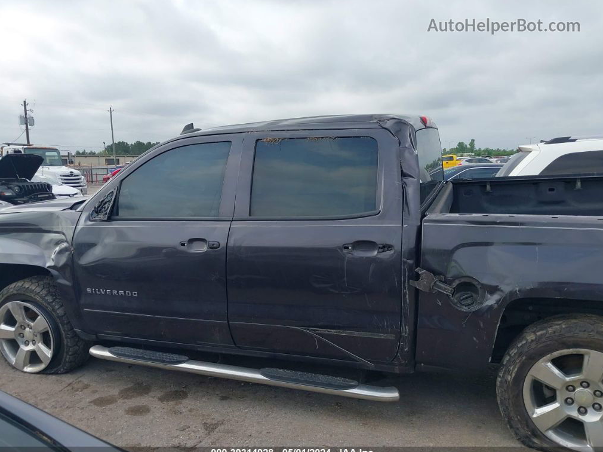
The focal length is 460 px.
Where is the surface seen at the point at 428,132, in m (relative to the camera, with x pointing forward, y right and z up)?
(3.60, 1.00, 0.73)

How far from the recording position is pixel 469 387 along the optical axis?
341 cm

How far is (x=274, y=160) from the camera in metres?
3.05

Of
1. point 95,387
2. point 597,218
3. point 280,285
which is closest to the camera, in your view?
point 597,218

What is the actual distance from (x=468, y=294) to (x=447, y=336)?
0.27 m

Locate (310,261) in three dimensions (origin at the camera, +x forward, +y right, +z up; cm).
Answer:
(277, 5, -21)

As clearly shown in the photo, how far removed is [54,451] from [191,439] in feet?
4.69

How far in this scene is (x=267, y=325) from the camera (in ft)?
9.64

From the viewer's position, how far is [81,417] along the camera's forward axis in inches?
122

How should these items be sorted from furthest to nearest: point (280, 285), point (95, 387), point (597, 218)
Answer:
point (95, 387)
point (280, 285)
point (597, 218)

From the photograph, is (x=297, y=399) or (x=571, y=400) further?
(x=297, y=399)

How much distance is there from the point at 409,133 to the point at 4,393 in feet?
7.96

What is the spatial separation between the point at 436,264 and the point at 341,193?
2.33ft

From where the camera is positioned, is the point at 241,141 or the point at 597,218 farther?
the point at 241,141

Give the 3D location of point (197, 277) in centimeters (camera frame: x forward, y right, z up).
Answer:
(302, -68, -34)

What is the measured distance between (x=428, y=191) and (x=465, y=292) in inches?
33.4

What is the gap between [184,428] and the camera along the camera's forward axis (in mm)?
2935

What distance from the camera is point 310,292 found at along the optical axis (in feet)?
9.19

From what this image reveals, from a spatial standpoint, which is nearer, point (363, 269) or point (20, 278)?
point (363, 269)

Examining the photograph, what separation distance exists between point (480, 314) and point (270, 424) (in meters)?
1.48

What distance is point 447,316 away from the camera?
8.54ft

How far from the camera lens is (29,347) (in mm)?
3674

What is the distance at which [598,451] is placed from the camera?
7.97 ft
